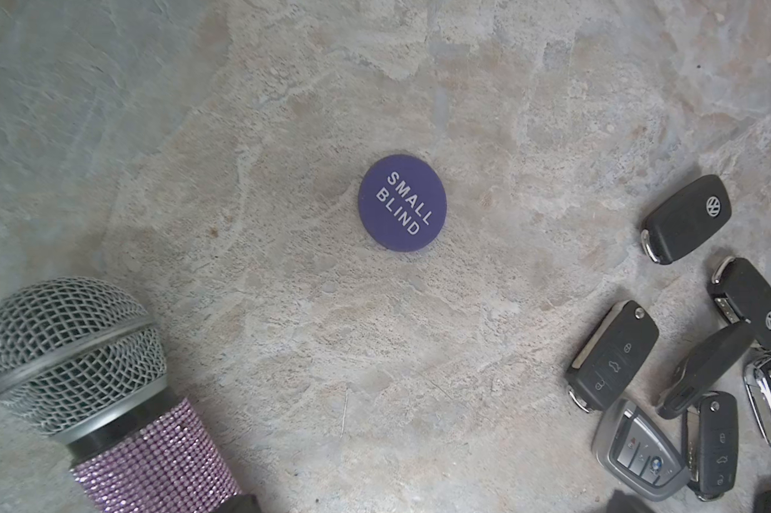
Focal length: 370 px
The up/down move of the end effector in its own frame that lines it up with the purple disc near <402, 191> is 4.5 cm up.
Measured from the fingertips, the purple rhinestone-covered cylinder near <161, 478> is 10.7 cm away.
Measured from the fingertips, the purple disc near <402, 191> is 14.2 cm away.
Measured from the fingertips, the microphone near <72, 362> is 12.6 cm away.
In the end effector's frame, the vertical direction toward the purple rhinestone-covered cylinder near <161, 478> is down.
